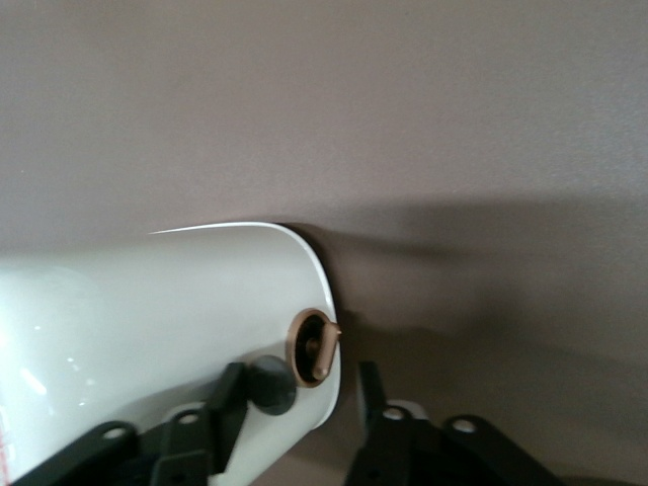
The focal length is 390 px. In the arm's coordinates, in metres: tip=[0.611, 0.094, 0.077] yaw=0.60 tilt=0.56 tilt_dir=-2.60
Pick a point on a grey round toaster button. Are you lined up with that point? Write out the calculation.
Grey round toaster button: pixel (271, 385)
Going straight down, the gripper lands at: (304, 377)
Offset right in the image ≈ -0.010 m
Offset up in the image ≈ -0.002 m
Image right, in the arm's axes = (cos(yaw), sin(yaw)) = (cos(0.60), sin(0.60)) = (0.825, 0.565)
Image up, in the arm's axes = (-sin(yaw), cos(yaw)) = (-0.565, 0.825)
Move = offset right * image right + offset up * image up = -0.010 * (0.825, 0.565) + (-0.002) * (-0.565, 0.825) = (-0.007, -0.007) m
Goal = tip + move = (0.611, 0.094) + (-0.007, -0.007) = (0.604, 0.087) m
Distance to move = sqrt((-0.007)^2 + (-0.007)^2) = 0.010 m
Lined up (within 0.02 m)? 0.010 < 0.02, so yes
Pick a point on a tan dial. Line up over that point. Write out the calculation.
Tan dial: pixel (314, 345)
Going straight down, the gripper lands at: (304, 377)
Offset right in the image ≈ -0.020 m (measured parallel to the ground, though from here the point appears right of the landing spot)
Offset up in the image ≈ -0.003 m
Image right, in the arm's axes = (cos(yaw), sin(yaw)) = (cos(0.60), sin(0.60)) = (0.825, 0.565)
Image up, in the arm's axes = (-sin(yaw), cos(yaw)) = (-0.565, 0.825)
Move = offset right * image right + offset up * image up = -0.020 * (0.825, 0.565) + (-0.003) * (-0.565, 0.825) = (-0.015, -0.014) m
Goal = tip + move = (0.611, 0.094) + (-0.015, -0.014) = (0.596, 0.080) m
Distance to move = sqrt((-0.015)^2 + (-0.014)^2) = 0.021 m
Lined up already (within 0.02 m)? 0.021 >= 0.02, so no
